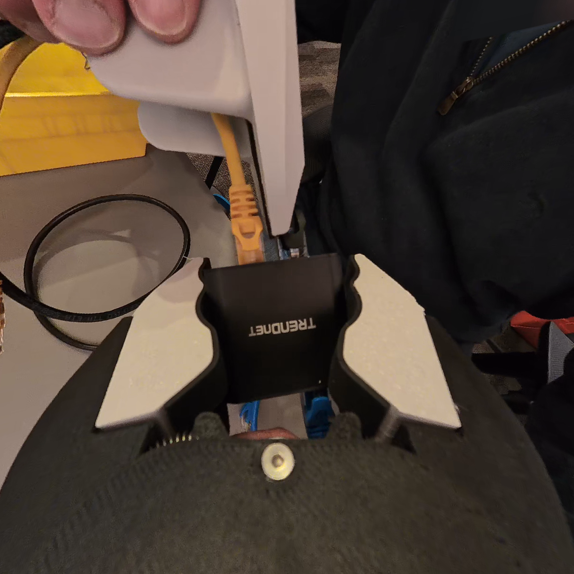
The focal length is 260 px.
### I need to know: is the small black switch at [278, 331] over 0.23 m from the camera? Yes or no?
No

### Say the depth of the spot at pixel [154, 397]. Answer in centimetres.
It's 6.4 cm away.

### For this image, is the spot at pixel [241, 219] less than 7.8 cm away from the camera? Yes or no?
No

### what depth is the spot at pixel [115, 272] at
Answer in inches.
Approximately 11.0 in.

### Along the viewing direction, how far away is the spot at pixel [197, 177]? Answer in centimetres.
35.7 cm or so.

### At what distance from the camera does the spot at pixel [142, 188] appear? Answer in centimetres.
That's 32.0 cm.

